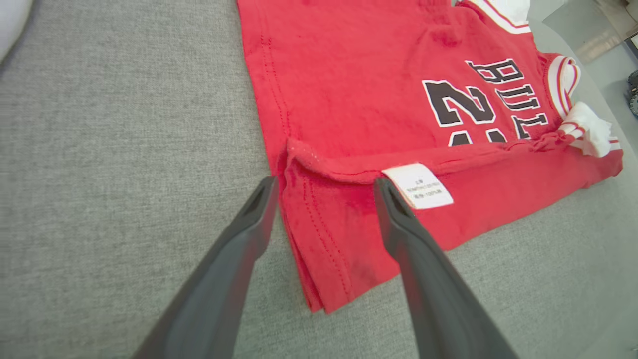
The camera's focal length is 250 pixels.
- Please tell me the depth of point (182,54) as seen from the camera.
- ~143 mm
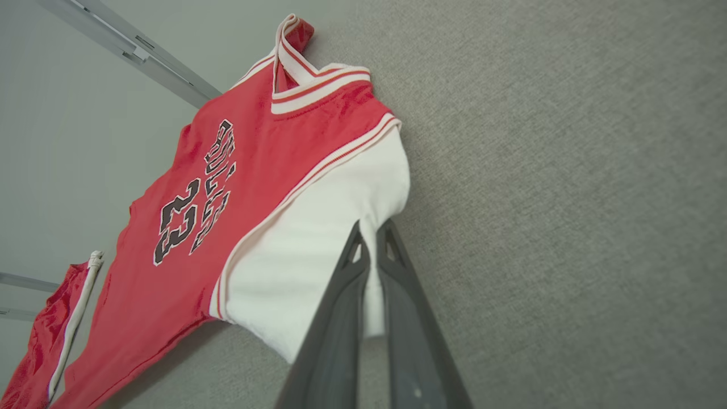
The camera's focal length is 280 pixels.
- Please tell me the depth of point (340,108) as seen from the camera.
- ~190 mm
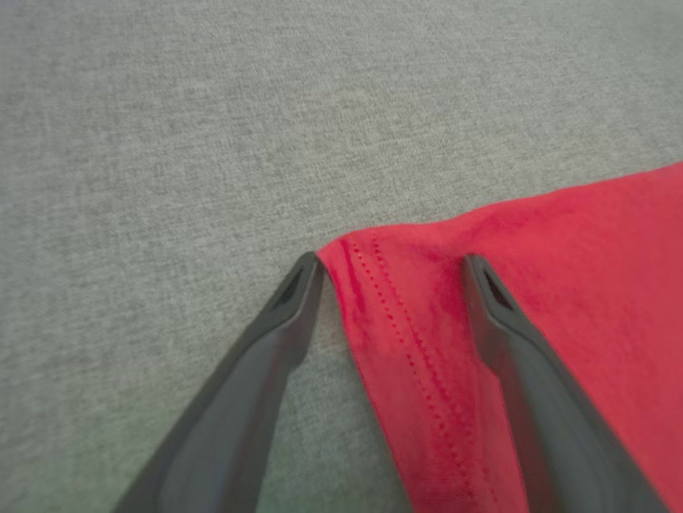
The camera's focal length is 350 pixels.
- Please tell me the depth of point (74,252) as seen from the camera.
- ~95 mm
